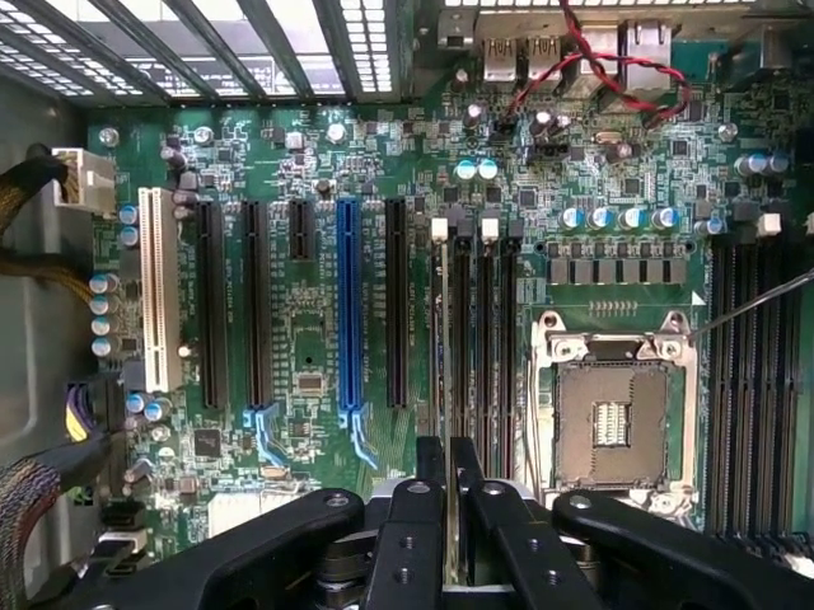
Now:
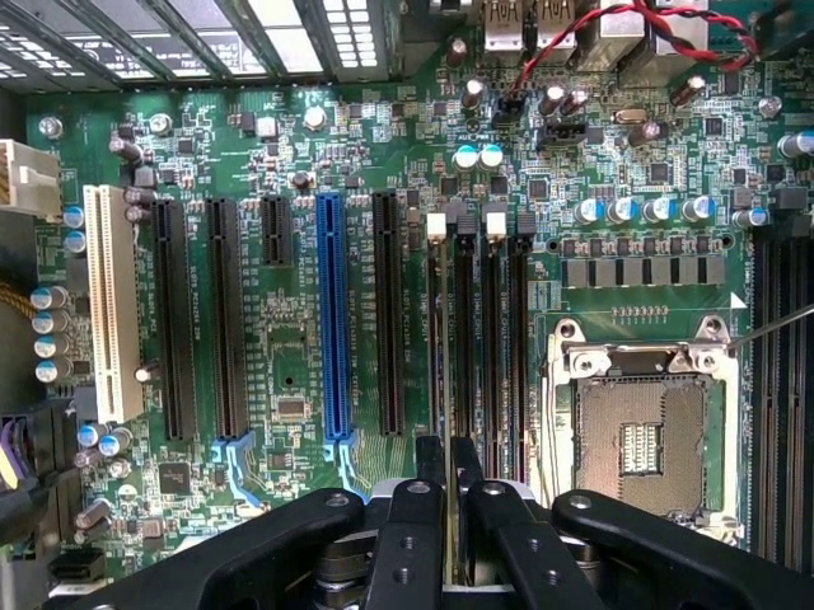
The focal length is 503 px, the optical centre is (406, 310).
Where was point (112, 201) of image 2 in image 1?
[162, 201]
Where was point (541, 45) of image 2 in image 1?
[531, 76]
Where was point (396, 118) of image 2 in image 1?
[406, 135]
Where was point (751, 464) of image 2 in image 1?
[706, 440]
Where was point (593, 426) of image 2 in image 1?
[570, 404]
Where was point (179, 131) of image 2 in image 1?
[219, 142]
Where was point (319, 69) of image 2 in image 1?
[342, 91]
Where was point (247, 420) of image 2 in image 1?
[271, 393]
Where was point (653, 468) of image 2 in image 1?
[622, 441]
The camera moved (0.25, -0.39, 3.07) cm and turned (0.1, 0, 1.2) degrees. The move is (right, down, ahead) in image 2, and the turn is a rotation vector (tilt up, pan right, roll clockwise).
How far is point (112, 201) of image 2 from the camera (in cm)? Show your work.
In image 1: (162, 201)
Lens distortion: small
Corrected for the turn = (162, 201) rotated by (-0.1, 0, -1.2) degrees = (160, 207)
Disparity in x = 160 − 112 = 48 px
Pixels from centre = 160 − 406 = -246 px
Depth = (focal length × move right − pixels from centre × move ahead) / disparity = (503 × 0.25 − (-246) × 3.07) / 48 = (125.75 − (-755.22)) / 48 = 880.97 / 48 = 18.4 cm
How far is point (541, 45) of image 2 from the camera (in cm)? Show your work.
In image 1: (531, 76)
Lens distortion: small
Corrected for the turn = (531, 76) rotated by (-0.1, 0, -1.2) degrees = (526, 75)
Disparity in y = 75 − 45 = 30 px
Pixels from centre = 75 − 310 = -235 px
Depth = (focal length × move down − pixels from centre × move ahead) / disparity = (503 × (-0.39) − (-235) × 3.07) / 30 = (-196.17 − (-721.45)) / 30 = 525.28 / 30 = 17.5 cm
